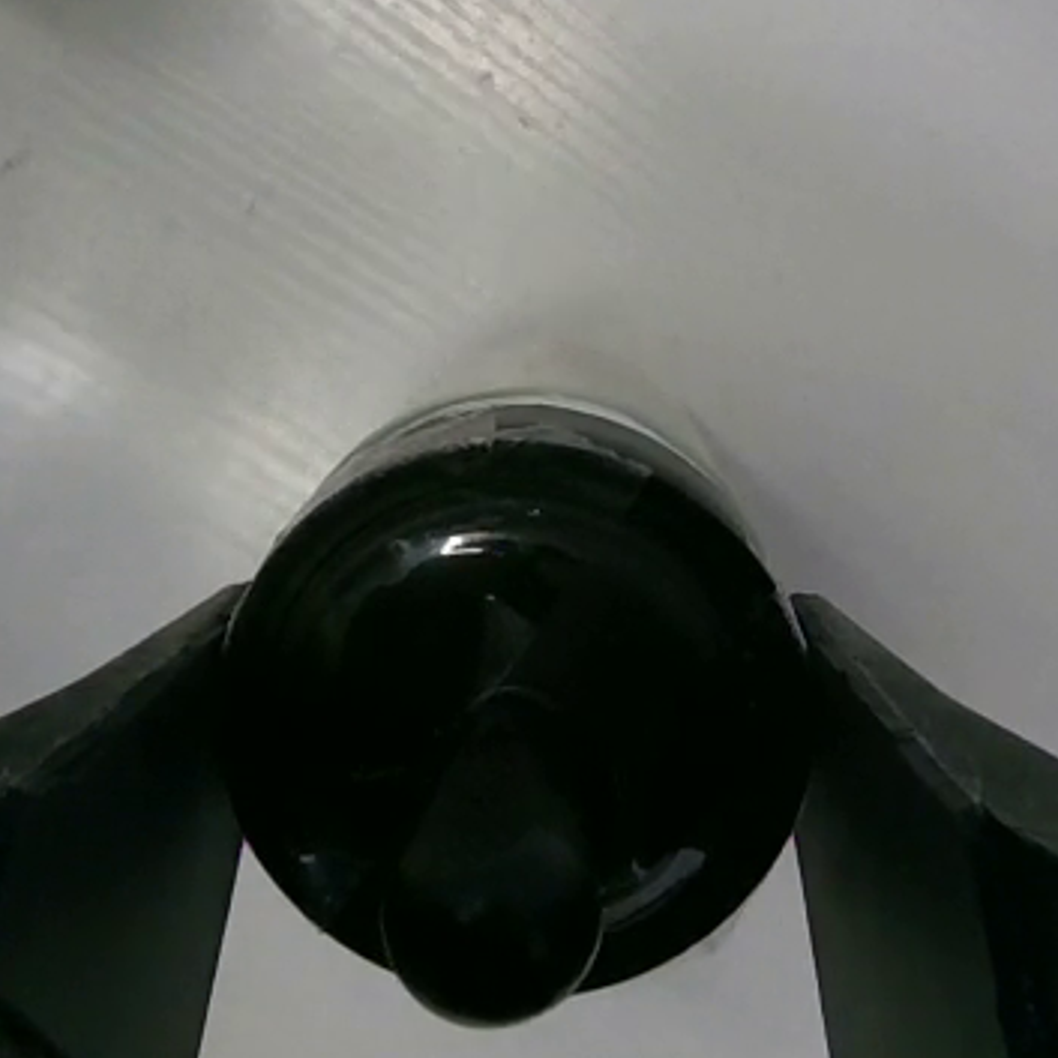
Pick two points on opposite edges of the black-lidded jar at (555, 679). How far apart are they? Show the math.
Real size ≈ 5.7 cm
Edge pixels: (249, 842), (763, 569)
Size in pixels = √((763 − 249)² + (842 − 569)²) = 582 px
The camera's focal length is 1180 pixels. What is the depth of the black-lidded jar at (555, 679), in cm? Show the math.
Depth = focal length × real size / size in pixels = 1180 × 5.7 / 582 = 11.6 cm
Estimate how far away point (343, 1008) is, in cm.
27.7
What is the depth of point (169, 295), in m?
0.240
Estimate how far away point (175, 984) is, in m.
0.111
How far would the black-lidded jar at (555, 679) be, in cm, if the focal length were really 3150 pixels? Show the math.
Depth = focal length × real size / size in pixels = 3150 × 5.7 / 582 = 30.9 cm
